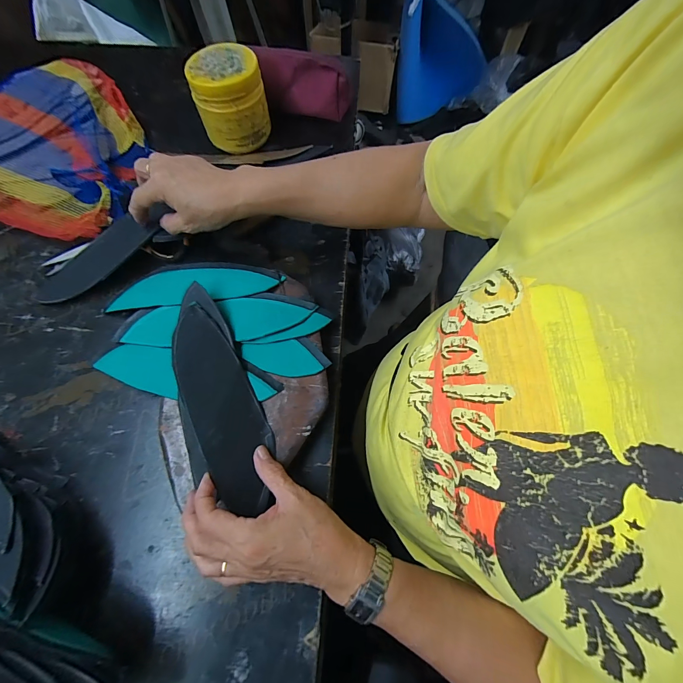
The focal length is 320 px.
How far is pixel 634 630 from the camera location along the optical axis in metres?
0.149

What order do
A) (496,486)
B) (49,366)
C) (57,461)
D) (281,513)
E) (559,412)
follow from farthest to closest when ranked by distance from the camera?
(49,366), (57,461), (281,513), (496,486), (559,412)

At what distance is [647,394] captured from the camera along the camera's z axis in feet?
0.480

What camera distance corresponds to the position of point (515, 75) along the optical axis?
1.254m

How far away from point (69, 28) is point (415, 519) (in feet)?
3.536

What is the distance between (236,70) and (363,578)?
56.8cm

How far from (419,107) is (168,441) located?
1666 millimetres

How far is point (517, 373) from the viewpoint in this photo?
8.05 inches

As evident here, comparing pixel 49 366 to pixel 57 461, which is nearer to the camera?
pixel 57 461

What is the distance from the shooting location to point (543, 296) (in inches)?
7.53

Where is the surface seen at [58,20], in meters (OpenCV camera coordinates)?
(-0.562, -0.638, 0.642)

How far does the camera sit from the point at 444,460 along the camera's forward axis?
0.265m

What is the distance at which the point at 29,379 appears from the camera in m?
0.370

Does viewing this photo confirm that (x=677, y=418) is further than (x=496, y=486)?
No

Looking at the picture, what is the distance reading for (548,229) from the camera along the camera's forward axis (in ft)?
0.634

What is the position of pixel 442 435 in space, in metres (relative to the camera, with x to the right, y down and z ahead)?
(0.081, 0.076, 0.262)

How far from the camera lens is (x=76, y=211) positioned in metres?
0.442

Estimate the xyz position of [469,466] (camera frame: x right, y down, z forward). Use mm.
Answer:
(90, 87, 226)

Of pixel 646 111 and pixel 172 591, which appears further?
pixel 172 591

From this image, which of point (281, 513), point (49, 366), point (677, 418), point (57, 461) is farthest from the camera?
point (49, 366)

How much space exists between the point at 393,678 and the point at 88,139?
31.13 inches

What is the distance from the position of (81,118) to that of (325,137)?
14.26 inches

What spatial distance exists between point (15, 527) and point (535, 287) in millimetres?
438
